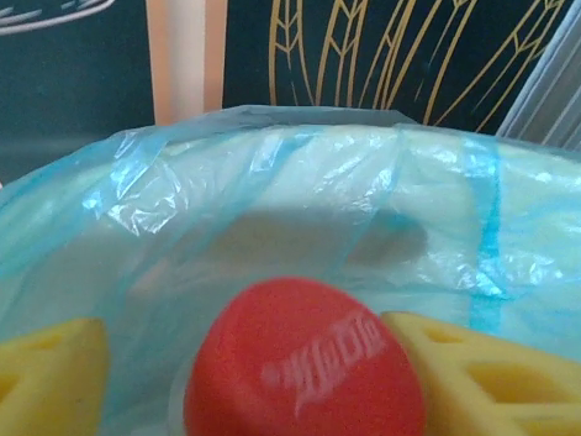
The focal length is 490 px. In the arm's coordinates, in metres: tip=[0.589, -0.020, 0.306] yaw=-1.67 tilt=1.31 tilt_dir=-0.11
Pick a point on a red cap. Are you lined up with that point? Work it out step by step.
Red cap: at (299, 371)
Spot straight below the gripper: (239, 340)
Offset right in the picture ~ 0.007 m
Offset up in the picture ~ -0.015 m
Picture right, in the arm's axes = (cos(yaw), sin(yaw)) = (cos(-1.67), sin(-1.67)) = (-0.099, -0.995)
Picture up, in the arm's axes = (-sin(yaw), cos(yaw)) = (0.995, -0.099)
Move = offset right * picture right + offset up * picture up = 0.007 * (-0.099, -0.995) + (-0.015) * (0.995, -0.099) = (-0.016, -0.005) m
Goal = tip + move = (0.589, -0.020) + (-0.016, -0.005) = (0.573, -0.025) m
Length of the move = sqrt((-0.016)**2 + (-0.005)**2) = 0.017 m
Lined up (within 0.02 m)? 0.017 < 0.02, so yes
